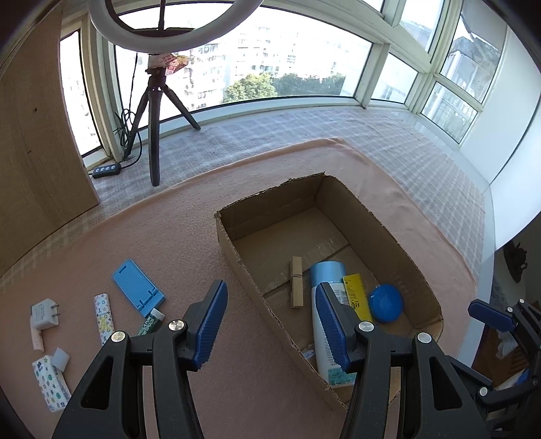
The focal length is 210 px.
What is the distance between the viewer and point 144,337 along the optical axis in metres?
0.07

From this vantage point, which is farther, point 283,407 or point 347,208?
point 347,208

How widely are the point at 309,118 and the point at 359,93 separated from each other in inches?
15.76

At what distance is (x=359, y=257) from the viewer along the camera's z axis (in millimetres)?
272

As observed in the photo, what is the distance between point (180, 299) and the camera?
0.21 m

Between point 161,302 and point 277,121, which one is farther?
point 277,121

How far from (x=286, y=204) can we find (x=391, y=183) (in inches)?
10.87

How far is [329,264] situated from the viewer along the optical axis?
0.752 feet

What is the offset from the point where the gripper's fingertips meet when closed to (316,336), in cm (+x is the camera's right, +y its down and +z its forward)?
(4.5, 7.1, 5.5)

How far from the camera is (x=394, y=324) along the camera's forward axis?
0.715ft

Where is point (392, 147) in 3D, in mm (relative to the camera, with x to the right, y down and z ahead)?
(375, -259, 530)

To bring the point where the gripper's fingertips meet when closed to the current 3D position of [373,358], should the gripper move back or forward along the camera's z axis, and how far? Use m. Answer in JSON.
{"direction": "back", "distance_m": 0.075}

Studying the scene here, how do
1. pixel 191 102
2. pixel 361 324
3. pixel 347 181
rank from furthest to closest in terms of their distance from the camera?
pixel 191 102, pixel 347 181, pixel 361 324

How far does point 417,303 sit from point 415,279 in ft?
0.11

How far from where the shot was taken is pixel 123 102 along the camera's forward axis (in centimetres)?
27.1

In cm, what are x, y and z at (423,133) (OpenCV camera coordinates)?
(76.4, -49.1, 76.1)

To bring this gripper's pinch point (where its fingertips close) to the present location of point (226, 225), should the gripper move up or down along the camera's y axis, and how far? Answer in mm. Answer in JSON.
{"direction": "up", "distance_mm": 41}

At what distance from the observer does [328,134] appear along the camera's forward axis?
48.2 centimetres

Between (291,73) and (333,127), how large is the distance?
21.3cm

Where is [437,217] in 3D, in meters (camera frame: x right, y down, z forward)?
(0.390, -0.031, 0.377)

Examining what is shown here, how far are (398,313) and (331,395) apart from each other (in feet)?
0.47

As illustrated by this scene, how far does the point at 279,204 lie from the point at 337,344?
0.21 meters

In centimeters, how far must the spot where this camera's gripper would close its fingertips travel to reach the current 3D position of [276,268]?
11.4

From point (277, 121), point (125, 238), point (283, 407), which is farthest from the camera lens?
point (277, 121)

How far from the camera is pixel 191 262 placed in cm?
23.7

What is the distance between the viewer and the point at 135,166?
323 mm

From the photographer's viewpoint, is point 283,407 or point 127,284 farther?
point 127,284
